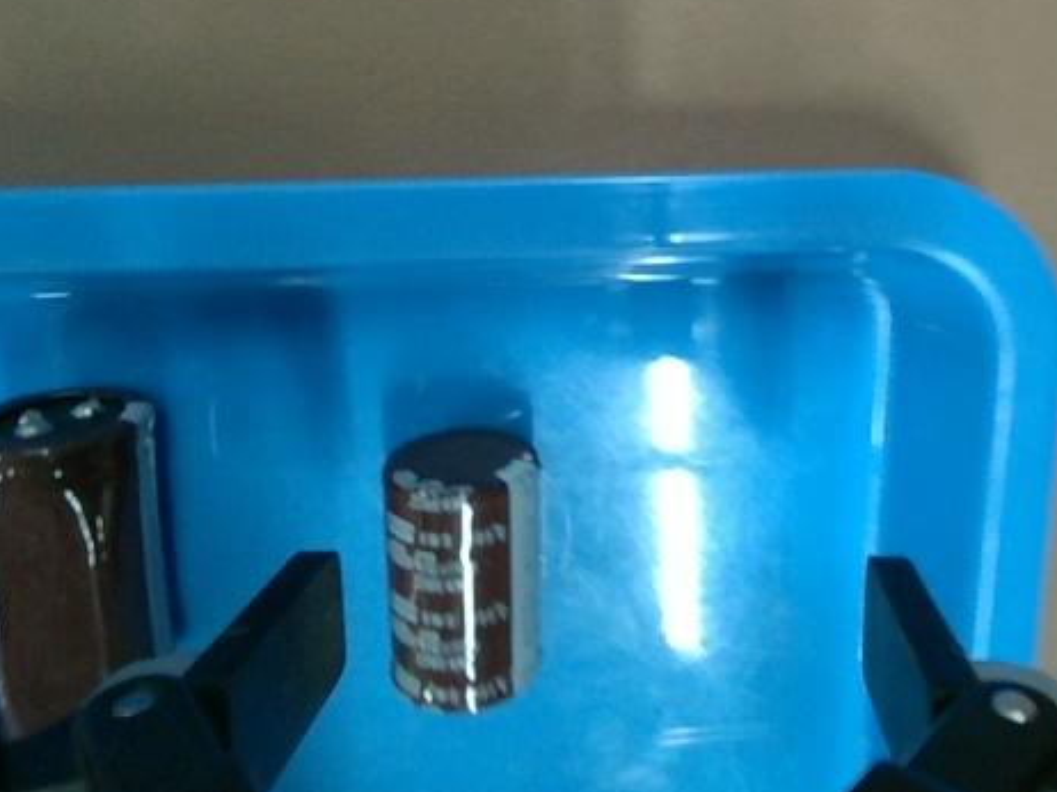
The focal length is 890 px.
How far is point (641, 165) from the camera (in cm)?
17.7
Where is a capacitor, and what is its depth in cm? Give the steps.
Location: (465, 568)
Edge pixels: (463, 429), (463, 713)
Apparent size = 713 - 429 = 284 px
Real size ≈ 5.4 cm
Distance from the camera = focal length × real size / apparent size = 890 × 5.4 / 284 = 16.9 cm
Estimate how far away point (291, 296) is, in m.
0.174
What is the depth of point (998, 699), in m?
0.105
